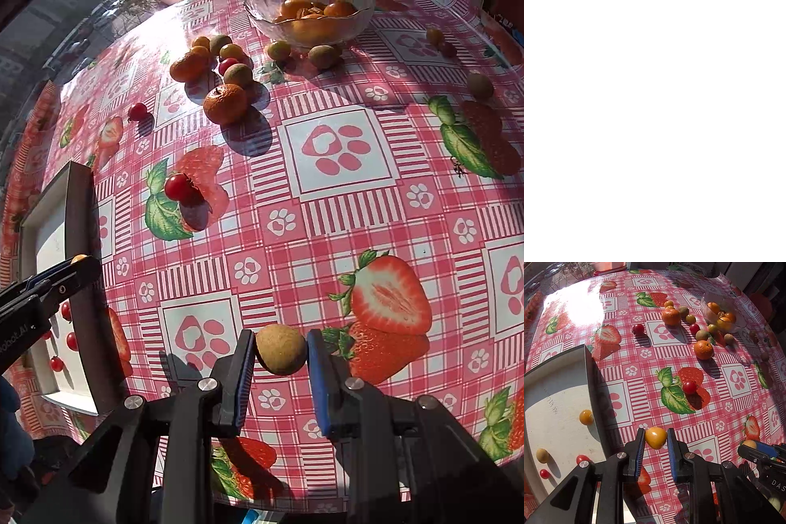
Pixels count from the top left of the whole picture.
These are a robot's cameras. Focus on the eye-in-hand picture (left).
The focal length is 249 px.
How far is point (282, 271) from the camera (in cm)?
16.4
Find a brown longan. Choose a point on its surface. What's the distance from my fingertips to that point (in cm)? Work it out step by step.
Where the fingertips would meet: pixel (281, 343), depth ≈ 12.9 cm
Brown longan: pixel (280, 349), depth ≈ 10.6 cm
Ahead = object depth − fingertip depth = 10.6 − 12.9 = -2.3 cm
Right of the fingertips ≈ -0.1 cm
Down from the fingertips ≈ -0.4 cm
Total distance = √(ahead² + right² + down²) = √((-2.3)² + (-0.1)² + (-0.4)²) = 2.3 cm
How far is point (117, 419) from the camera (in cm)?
5.4
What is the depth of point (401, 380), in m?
0.143
